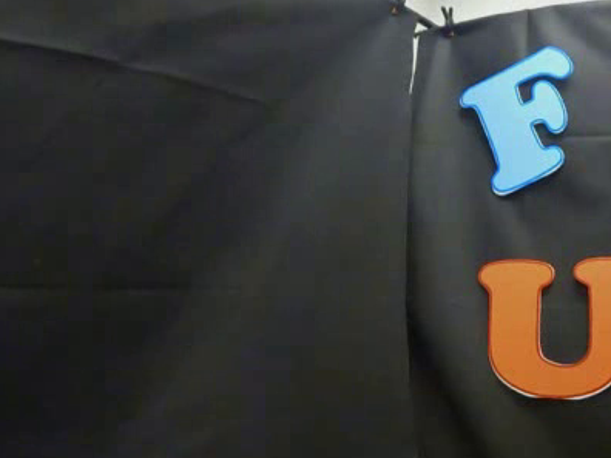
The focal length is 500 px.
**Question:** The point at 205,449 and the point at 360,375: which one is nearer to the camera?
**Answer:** point at 205,449

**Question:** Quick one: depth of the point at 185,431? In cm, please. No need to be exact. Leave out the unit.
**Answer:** 63

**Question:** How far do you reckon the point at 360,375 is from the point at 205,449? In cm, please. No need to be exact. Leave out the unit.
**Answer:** 32

